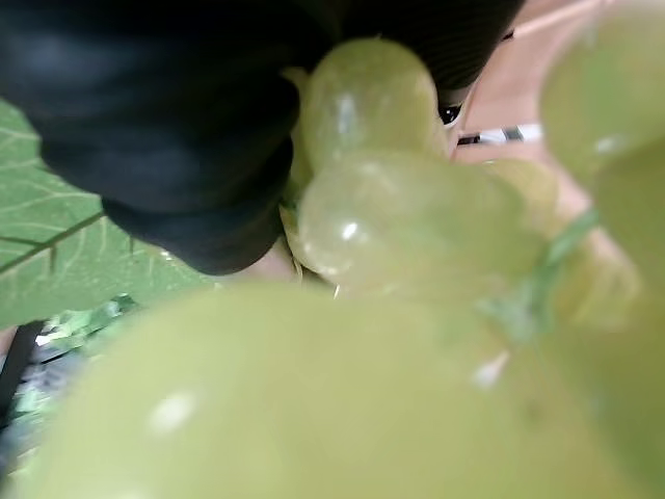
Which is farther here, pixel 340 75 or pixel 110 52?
pixel 340 75

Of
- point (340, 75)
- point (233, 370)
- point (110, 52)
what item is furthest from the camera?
point (233, 370)

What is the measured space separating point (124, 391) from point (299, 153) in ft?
0.392

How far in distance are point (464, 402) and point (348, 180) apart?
0.271ft

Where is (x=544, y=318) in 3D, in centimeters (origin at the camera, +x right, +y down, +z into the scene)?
(7.5, 1.8, 10.8)

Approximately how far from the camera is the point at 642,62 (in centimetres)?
10.8

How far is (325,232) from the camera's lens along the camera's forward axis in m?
0.081

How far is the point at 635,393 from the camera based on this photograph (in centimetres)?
9.5

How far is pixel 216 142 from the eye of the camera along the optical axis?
0.058 m

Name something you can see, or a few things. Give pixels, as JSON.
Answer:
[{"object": "green leaf", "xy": [61, 260]}]

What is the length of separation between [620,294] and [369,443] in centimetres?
9.5

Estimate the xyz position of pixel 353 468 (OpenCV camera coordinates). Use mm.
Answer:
(12, 66, 106)

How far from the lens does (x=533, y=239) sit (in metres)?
0.101

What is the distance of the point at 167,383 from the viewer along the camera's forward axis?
126mm

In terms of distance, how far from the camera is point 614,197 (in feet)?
0.380

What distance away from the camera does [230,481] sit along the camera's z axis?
0.100 meters

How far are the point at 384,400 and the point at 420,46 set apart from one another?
0.108 m

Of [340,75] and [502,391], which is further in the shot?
[502,391]
